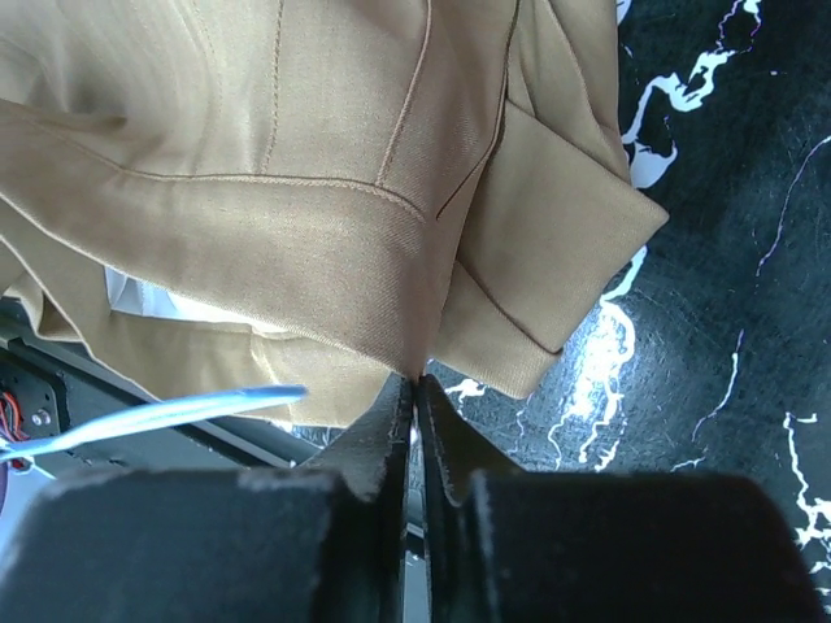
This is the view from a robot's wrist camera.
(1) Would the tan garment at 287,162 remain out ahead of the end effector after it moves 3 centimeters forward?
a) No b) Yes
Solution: b
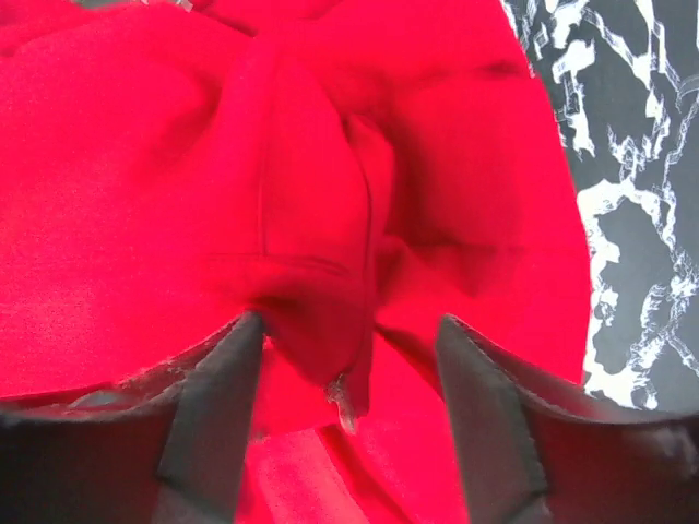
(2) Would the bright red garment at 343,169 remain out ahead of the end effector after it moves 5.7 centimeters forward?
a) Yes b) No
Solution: a
